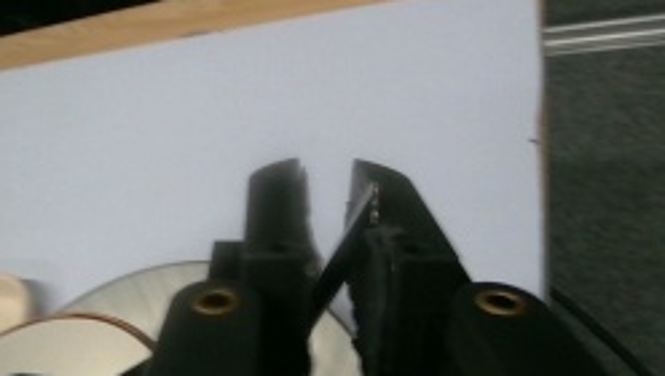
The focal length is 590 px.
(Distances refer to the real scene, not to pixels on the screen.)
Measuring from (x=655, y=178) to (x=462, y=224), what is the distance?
2.899 feet

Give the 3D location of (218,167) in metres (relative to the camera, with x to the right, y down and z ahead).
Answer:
(-0.062, -0.011, 0.309)

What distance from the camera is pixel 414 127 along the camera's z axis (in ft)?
0.930

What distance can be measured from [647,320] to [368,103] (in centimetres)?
72.2

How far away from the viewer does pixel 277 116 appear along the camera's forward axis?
1.056 ft

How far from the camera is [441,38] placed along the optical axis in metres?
0.322

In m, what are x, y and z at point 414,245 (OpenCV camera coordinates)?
(0.011, 0.008, 0.083)

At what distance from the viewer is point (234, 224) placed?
0.907ft

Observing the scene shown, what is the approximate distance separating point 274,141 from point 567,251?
76.9 cm

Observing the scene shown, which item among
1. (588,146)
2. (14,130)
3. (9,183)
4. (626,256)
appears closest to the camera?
(9,183)

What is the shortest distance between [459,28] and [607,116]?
89.1cm

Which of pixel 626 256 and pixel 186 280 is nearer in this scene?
pixel 186 280

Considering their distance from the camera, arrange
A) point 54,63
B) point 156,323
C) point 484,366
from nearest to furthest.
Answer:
point 484,366, point 156,323, point 54,63

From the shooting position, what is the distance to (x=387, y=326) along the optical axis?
3.13 inches

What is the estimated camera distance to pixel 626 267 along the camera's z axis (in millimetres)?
911

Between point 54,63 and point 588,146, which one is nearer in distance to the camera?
point 54,63

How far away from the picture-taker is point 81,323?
0.543 ft

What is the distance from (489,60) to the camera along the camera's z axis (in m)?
0.298

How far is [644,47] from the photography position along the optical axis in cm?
118.6

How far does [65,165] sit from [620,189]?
902 mm

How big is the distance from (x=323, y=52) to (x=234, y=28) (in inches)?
4.72

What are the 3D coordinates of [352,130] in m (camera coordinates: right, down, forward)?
(0.009, -0.029, 0.296)
